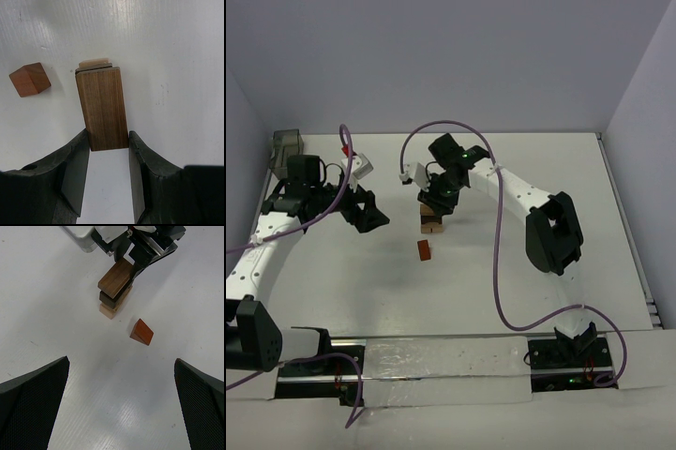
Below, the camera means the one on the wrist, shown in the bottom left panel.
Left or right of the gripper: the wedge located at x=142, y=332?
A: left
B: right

B: right

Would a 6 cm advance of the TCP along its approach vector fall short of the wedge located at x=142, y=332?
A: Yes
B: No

A: Yes

